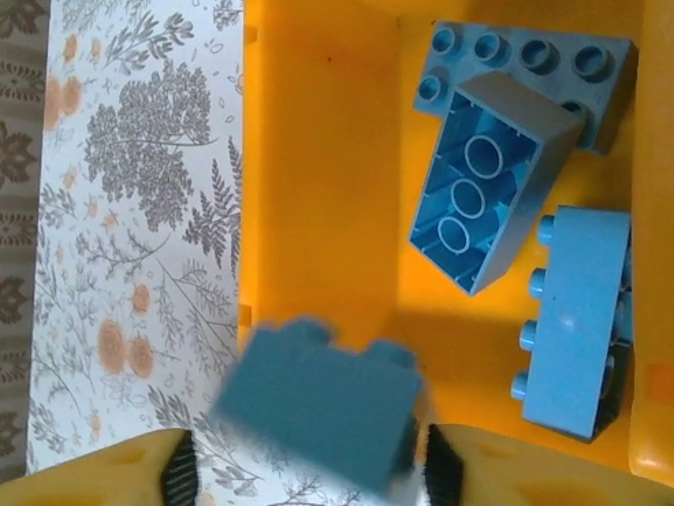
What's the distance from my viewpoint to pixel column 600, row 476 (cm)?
Somewhere near 7.2 centimetres.
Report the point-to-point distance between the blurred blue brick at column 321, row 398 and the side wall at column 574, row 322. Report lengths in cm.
About 8.8 centimetres.
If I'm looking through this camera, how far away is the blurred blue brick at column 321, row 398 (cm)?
I'd say 9.1 centimetres.
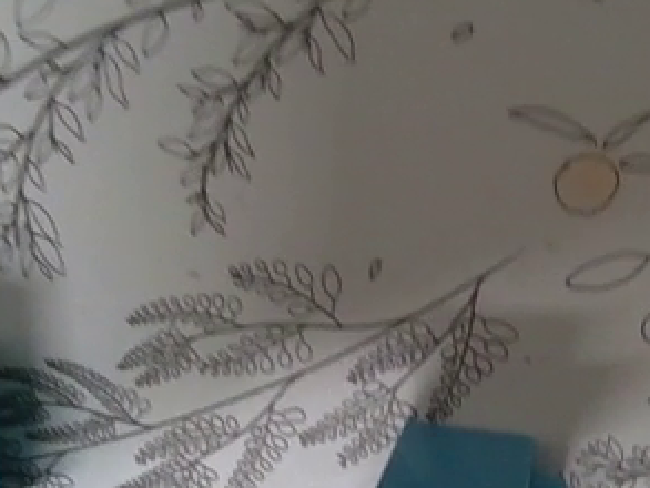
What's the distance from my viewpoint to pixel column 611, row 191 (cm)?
Somewhere near 11.2 centimetres.
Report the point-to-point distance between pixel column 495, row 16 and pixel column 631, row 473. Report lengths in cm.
About 6.6 centimetres.
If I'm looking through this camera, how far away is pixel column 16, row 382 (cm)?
I'd say 14.2 centimetres.
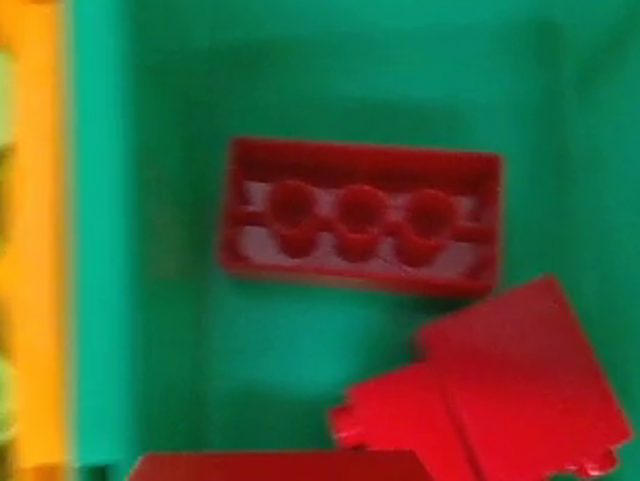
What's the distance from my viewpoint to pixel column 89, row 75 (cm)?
Somewhere near 13.8 centimetres.
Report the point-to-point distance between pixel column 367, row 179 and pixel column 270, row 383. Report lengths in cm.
About 5.7 centimetres.
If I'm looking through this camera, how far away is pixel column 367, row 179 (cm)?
I'd say 19.2 centimetres.
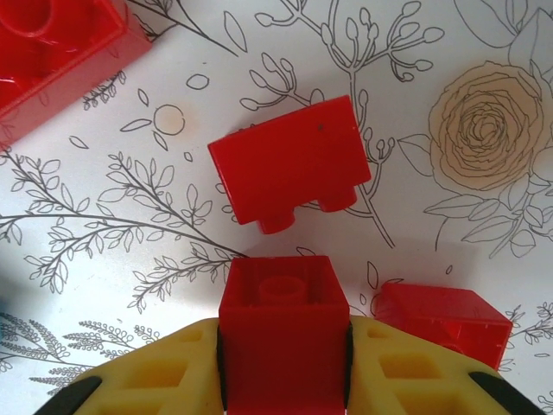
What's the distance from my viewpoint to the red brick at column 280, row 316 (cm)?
Somewhere near 8.1 centimetres.
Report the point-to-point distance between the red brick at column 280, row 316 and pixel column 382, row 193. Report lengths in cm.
About 5.1 centimetres.
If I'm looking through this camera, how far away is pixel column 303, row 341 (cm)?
I'd say 8.2 centimetres.
